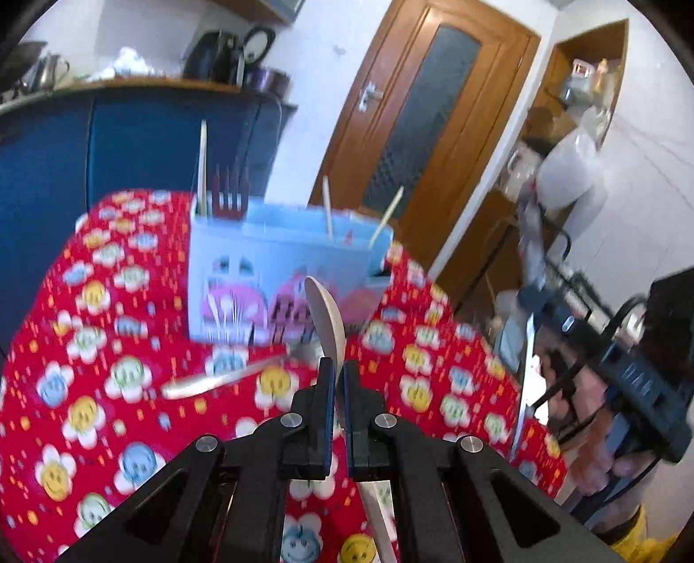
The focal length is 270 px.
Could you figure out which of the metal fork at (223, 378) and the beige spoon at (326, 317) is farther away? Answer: metal fork
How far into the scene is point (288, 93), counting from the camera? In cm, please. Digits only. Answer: 131.0
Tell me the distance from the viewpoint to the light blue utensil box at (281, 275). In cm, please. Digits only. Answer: 20.5
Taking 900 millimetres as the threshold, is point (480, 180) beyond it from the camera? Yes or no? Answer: yes
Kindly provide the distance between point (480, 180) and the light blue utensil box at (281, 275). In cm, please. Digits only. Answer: 156.1
